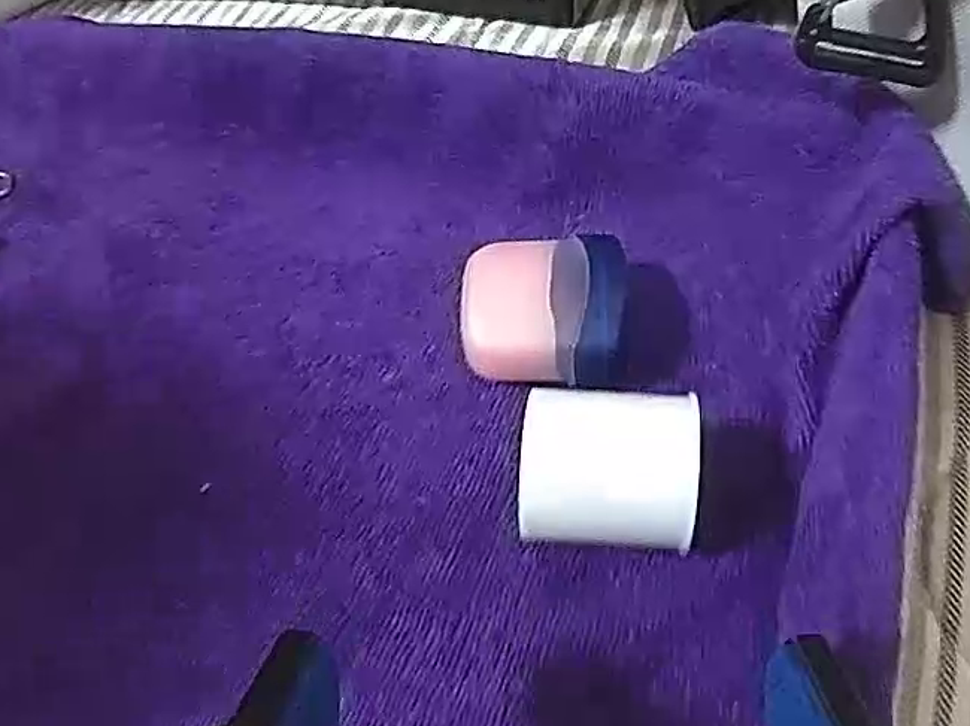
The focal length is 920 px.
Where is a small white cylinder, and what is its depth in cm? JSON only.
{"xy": [605, 462], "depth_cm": 16.0}
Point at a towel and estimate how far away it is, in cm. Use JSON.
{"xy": [190, 416], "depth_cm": 19.6}
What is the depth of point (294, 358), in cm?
20.4
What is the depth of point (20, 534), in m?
0.178
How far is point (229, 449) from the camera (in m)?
0.191
